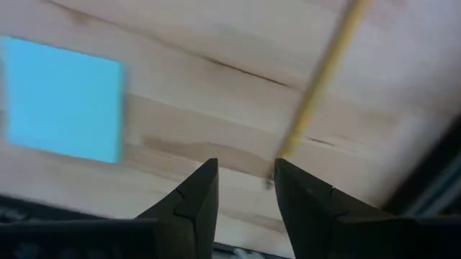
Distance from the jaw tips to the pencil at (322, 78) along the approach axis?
Measured along the approach axis, the fingertips are short of the pencil at (322, 78) by 64 millimetres.
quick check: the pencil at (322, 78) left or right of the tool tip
With the gripper as reference, the pencil at (322, 78) sits to the right.
